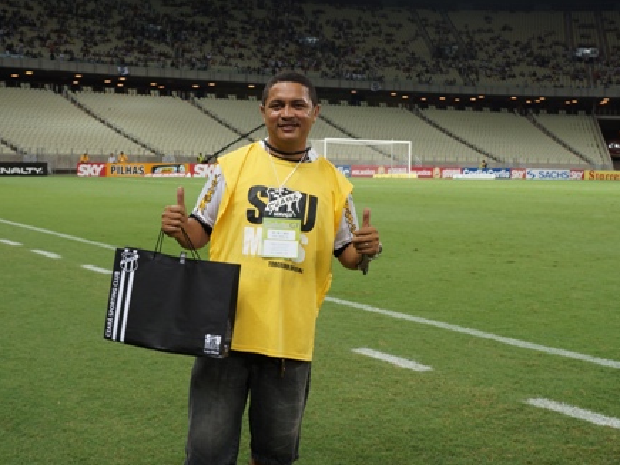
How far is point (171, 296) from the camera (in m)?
2.61
